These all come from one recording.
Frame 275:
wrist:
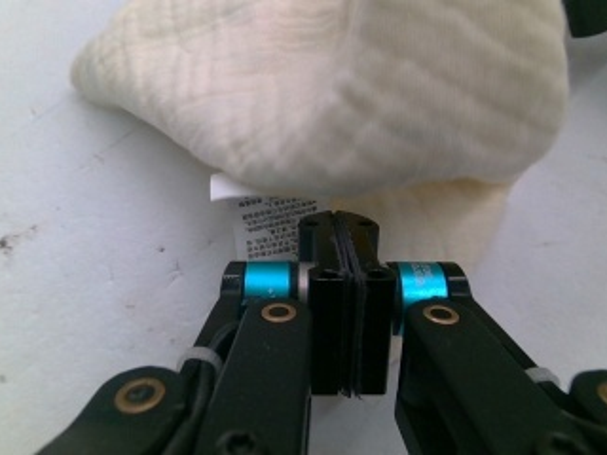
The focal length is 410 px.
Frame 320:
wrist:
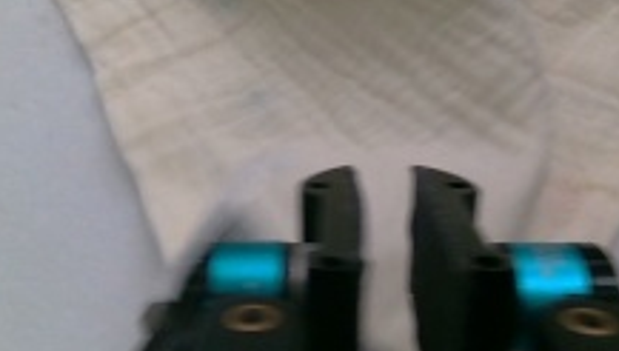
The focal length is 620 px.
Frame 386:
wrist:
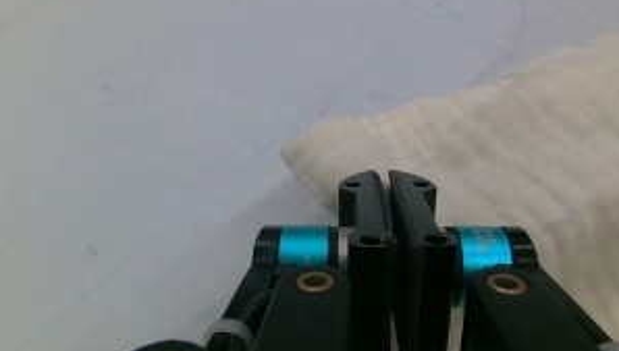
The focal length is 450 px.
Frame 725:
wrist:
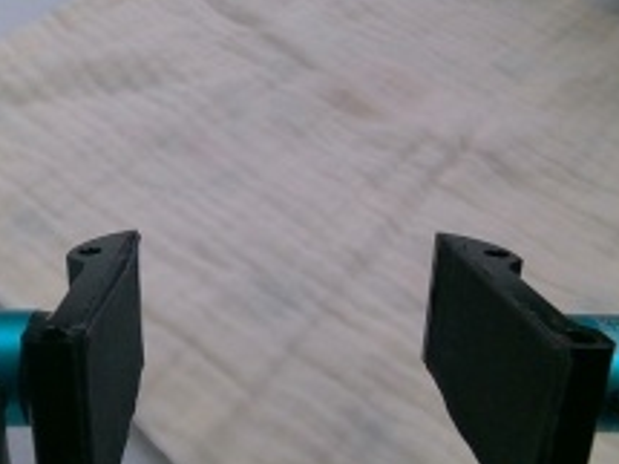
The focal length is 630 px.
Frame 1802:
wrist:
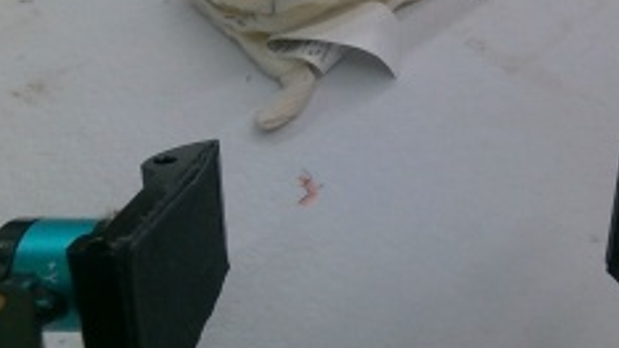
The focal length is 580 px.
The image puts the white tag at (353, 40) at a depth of 20.2cm.
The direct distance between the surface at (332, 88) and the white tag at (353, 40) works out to 1.9cm.
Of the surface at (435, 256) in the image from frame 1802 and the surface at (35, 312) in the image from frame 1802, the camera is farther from the surface at (435, 256) in the image from frame 1802.
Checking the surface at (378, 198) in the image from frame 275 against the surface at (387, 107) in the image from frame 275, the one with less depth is the surface at (387, 107) in the image from frame 275.
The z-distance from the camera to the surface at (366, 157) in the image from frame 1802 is 18.7cm.
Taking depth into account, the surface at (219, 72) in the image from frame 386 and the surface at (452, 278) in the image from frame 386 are 14.1cm apart.
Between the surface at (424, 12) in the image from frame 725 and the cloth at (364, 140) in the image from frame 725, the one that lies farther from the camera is the surface at (424, 12) in the image from frame 725.
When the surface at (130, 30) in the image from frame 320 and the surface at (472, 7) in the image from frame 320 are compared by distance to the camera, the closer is the surface at (472, 7) in the image from frame 320.
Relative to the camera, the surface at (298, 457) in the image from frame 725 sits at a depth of 15.7cm.
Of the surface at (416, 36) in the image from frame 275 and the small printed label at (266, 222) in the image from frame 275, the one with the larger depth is the small printed label at (266, 222) in the image from frame 275.
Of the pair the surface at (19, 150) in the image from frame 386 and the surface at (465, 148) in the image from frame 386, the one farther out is the surface at (19, 150) in the image from frame 386.
